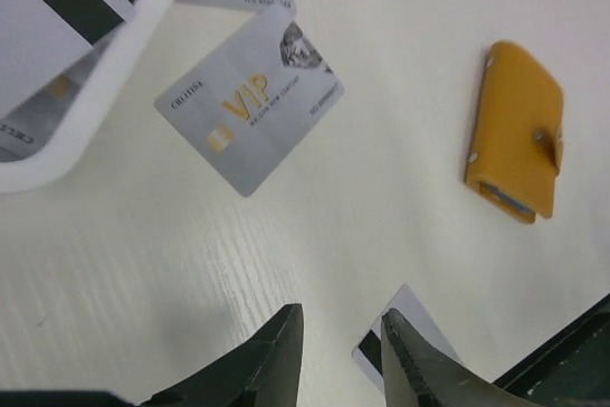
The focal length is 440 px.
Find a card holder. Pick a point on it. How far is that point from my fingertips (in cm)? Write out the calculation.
Where the fingertips would meet: at (339, 319), depth ≈ 14.9 cm
Card holder: at (517, 144), depth ≈ 28.8 cm
Ahead = object depth − fingertip depth = 28.8 − 14.9 = 13.9 cm
Right of the fingertips ≈ 11.9 cm
Down from the fingertips ≈ -9.8 cm
Distance = √(ahead² + right² + down²) = √(13.9² + 11.9² + (-9.8)²) = 20.8 cm
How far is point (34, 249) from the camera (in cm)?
14.8
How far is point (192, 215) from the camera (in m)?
0.180
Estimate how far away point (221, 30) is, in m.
0.191
